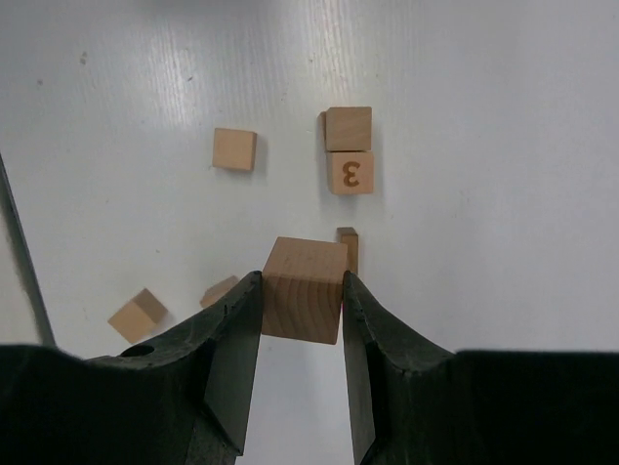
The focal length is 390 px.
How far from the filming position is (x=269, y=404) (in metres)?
0.38

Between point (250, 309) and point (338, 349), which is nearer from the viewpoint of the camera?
point (250, 309)

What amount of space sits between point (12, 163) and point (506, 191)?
42.5 cm

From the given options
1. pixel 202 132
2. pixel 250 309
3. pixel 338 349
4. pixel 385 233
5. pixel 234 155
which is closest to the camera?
pixel 250 309

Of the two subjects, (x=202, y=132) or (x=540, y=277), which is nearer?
(x=202, y=132)

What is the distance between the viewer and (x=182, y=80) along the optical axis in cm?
31.0

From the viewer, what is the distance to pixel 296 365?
37.3 cm

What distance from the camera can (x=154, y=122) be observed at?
316 mm

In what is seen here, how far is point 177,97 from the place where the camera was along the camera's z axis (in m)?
0.31

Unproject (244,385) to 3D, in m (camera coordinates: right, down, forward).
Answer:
(-0.019, 0.045, 0.113)

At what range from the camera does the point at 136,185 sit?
12.88 inches

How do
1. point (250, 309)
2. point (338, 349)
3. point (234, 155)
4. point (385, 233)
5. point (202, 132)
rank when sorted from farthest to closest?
point (338, 349) → point (385, 233) → point (202, 132) → point (234, 155) → point (250, 309)

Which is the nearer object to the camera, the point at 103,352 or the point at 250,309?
the point at 250,309

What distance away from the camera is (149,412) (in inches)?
2.21

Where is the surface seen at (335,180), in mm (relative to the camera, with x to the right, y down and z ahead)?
(18, -37, 274)

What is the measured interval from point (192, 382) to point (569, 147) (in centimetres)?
38.3

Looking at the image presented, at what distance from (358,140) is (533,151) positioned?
0.18m

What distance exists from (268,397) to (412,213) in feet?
0.74

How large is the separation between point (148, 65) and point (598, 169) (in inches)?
15.75

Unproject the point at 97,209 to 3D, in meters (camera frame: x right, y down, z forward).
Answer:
(-0.182, -0.020, 0.330)

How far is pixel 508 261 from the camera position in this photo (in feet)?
1.18

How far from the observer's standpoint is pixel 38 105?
0.31 metres

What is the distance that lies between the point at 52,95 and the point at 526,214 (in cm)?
41.9
